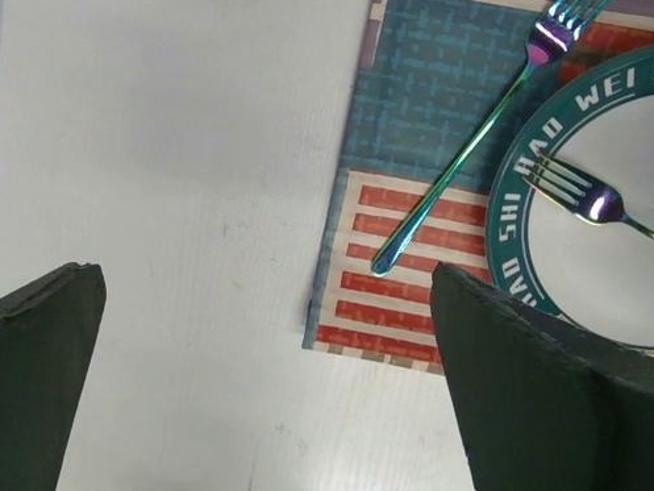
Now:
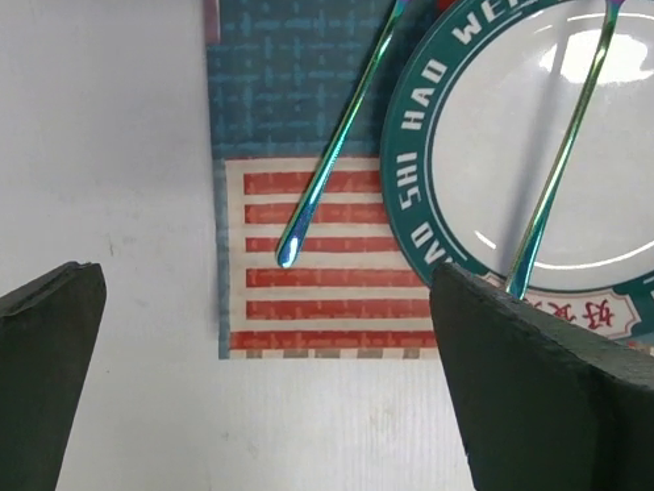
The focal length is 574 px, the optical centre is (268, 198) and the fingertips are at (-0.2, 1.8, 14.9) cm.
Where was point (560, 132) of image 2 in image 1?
[644, 203]
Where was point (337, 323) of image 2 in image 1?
[414, 335]
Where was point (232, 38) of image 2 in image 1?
[381, 68]
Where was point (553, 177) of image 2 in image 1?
[632, 240]
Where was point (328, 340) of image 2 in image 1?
[404, 349]
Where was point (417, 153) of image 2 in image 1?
[521, 195]
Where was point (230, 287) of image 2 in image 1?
[326, 284]
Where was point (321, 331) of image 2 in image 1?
[399, 340]
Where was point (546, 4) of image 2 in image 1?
out of view
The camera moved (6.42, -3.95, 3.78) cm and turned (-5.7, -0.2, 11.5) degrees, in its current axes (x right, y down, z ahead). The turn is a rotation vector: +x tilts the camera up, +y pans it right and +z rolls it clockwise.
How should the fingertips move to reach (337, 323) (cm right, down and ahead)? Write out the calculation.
In image 1: (414, 335)
Lens distortion: small
With the camera's turn undone = (414, 335) rotated by (5.7, 0.2, -11.5) degrees = (432, 245)
Disparity in x = 432 - 337 = 95 px
Pixels from centre = 432 - 268 = 164 px
Depth = (focal length * move right - pixels from centre * move ahead) / disparity = (574 * 6.42 - 164 * 3.78) / 95 = (3685.08 - 619.92) / 95 = 3065.16 / 95 = 32.3 cm
Right of the camera = (x - centre x) * depth / focal length = (337 - 268) * 32.3 / 574 = 3.9 cm
Down from the camera = (y - centre y) * depth / focal length = (323 - 198) * 32.3 / 574 = 7.0 cm
From the fingertips = (right, down, depth) - fingertips = (3.9, 7.0, 32.3) - (-0.2, 1.8, 14.9) = (4.1, 5.2, 17.4) cm
Between the fingers? no
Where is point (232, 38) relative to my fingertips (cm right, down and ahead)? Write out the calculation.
In image 1: (381, 68)
Lens distortion: small
With the camera's turn undone = (381, 68) rotated by (5.7, 0.2, -11.5) degrees = (352, -14)
Disparity in x = 352 - 232 = 120 px
Pixels from centre = 352 - 268 = 84 px
Depth = (focal length * move right - pixels from centre * move ahead) / disparity = (574 * 6.42 - 84 * 3.78) / 120 = (3685.08 - 317.52) / 120 = 3367.56 / 120 = 28.1 cm
Right of the camera = (x - centre x) * depth / focal length = (232 - 268) * 28.1 / 574 = -1.8 cm
Down from the camera = (y - centre y) * depth / focal length = (38 - 198) * 28.1 / 574 = -7.8 cm
From the fingertips = (right, down, depth) - fingertips = (-1.8, -7.8, 28.1) - (-0.2, 1.8, 14.9) = (-1.6, -9.6, 13.2) cm
Between the fingers? no
